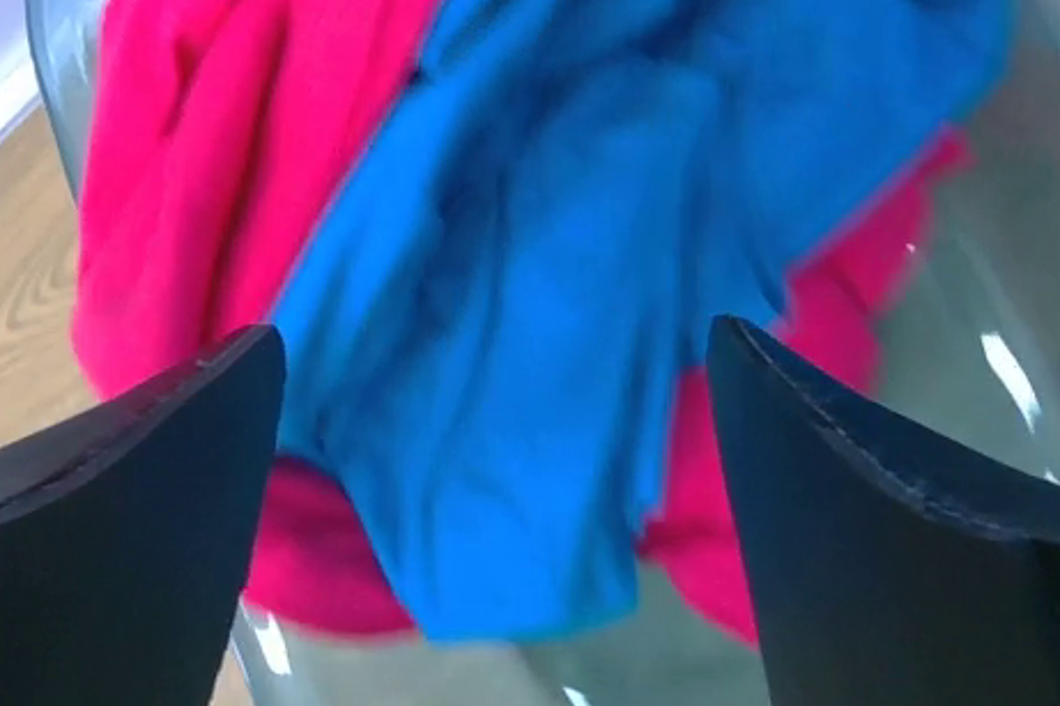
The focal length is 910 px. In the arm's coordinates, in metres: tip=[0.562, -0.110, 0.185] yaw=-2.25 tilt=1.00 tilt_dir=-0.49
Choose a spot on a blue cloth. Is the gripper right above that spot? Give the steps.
Blue cloth: at (727, 1)
Where the gripper would land: (599, 332)
Error right in the image ≈ 0.034 m
Error up in the image ≈ 0.085 m
Image right, in the arm's axes = (cos(yaw), sin(yaw)) = (cos(-2.25), sin(-2.25)) = (-0.628, -0.778)
Image up, in the arm's axes = (-sin(yaw), cos(yaw)) = (0.778, -0.628)
Move = error right × image right + error up × image up = 0.034 × (-0.628, -0.778) + 0.085 × (0.778, -0.628) = (0.045, -0.080) m
Goal = tip + move = (0.562, -0.110) + (0.045, -0.080) = (0.607, -0.190) m
Distance to move = √(0.045² + (-0.080)²) = 0.092 m
Lined up (within 0.02 m)? 0.092 ≥ 0.02, so no
